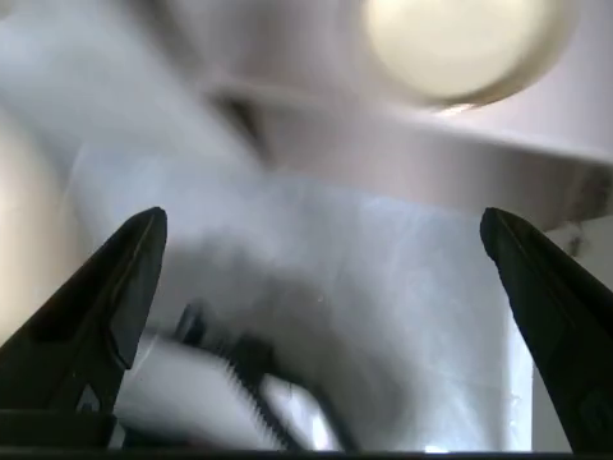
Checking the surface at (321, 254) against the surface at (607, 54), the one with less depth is the surface at (607, 54).
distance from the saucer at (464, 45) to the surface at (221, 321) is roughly 591 millimeters
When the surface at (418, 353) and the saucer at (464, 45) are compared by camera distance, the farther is the surface at (418, 353).
